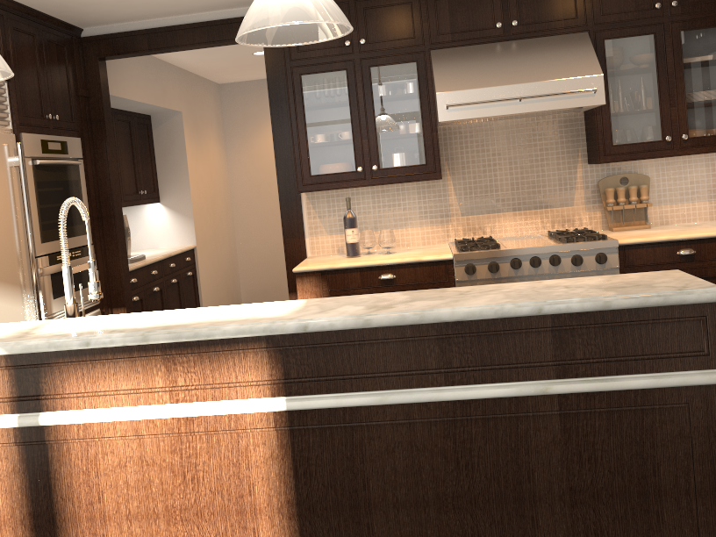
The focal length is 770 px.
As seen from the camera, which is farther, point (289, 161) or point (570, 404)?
point (289, 161)

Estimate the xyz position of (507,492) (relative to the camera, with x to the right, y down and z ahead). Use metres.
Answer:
(0.35, 0.52, 1.87)

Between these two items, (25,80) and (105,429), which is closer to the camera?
(105,429)

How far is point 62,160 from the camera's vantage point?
4.71 m

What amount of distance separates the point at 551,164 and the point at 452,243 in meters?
0.81

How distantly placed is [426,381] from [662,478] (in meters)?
0.58

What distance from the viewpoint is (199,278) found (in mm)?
7312

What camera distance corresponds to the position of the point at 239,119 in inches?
340

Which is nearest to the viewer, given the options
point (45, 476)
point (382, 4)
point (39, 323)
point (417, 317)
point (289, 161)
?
point (417, 317)

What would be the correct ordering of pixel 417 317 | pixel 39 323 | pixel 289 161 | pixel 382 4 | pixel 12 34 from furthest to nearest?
pixel 289 161
pixel 382 4
pixel 12 34
pixel 39 323
pixel 417 317

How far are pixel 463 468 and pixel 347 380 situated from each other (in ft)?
1.12

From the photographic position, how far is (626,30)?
15.0 ft

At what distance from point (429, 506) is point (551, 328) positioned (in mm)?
514

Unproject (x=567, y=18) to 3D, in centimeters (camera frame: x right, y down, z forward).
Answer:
(125, -149, 457)

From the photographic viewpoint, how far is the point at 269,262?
347 inches

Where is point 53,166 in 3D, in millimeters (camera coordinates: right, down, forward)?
(-1844, -616, 4581)

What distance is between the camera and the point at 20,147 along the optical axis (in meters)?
4.13

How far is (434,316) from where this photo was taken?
1.80m

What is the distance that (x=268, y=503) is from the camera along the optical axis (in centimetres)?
192

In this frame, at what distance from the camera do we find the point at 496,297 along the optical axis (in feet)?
6.20

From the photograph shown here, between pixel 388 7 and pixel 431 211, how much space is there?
1.32 m

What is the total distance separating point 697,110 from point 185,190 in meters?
4.47

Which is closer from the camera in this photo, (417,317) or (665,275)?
(417,317)
